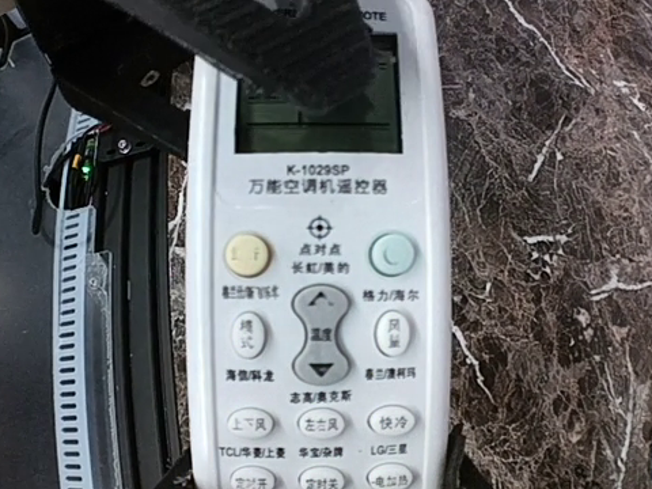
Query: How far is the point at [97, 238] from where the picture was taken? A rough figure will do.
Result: approx. 0.41 metres
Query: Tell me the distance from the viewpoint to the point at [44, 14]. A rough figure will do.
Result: approx. 0.09 metres
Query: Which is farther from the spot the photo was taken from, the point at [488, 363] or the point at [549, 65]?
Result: the point at [549, 65]
